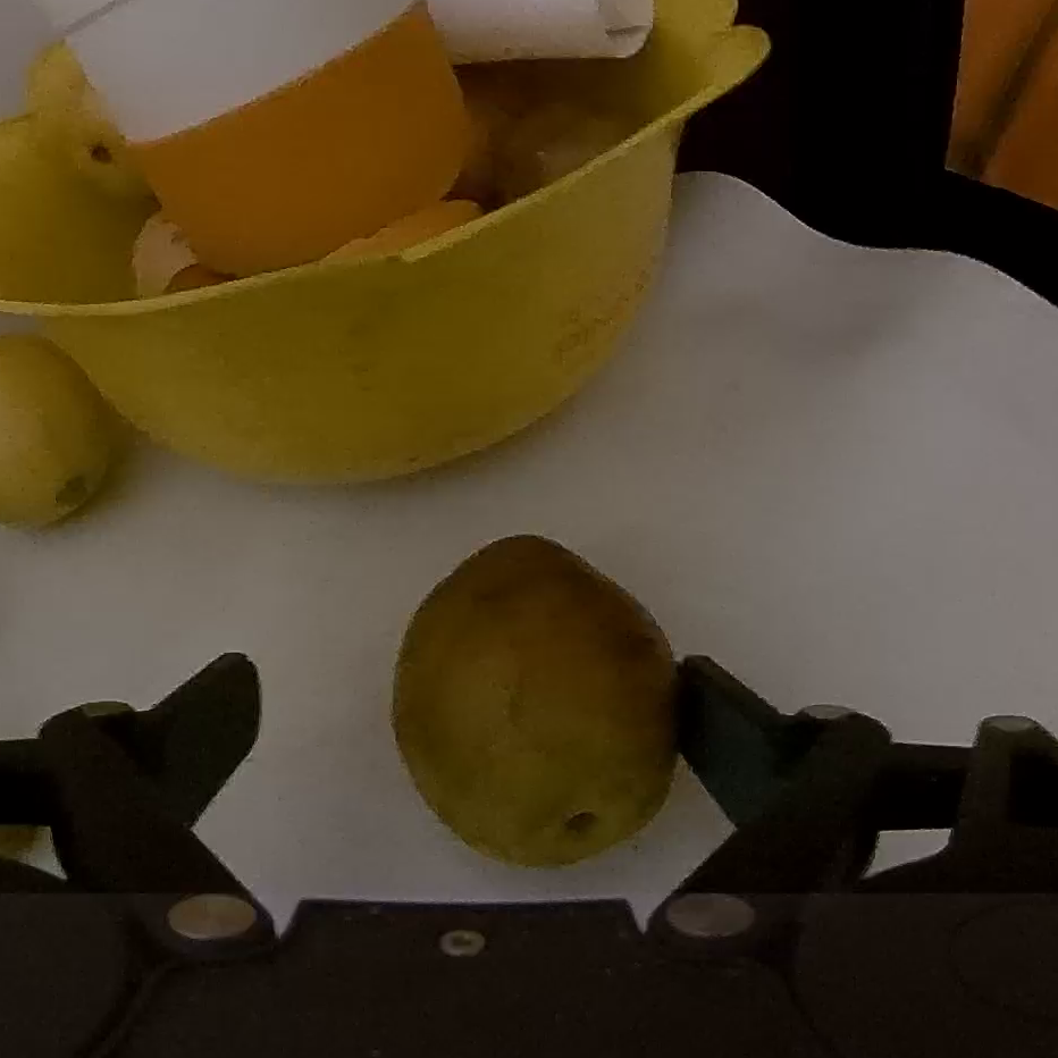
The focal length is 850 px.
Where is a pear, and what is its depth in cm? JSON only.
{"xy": [536, 699], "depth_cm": 12.7}
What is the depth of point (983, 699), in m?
0.156
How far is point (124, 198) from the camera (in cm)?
23.1
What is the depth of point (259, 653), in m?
0.199
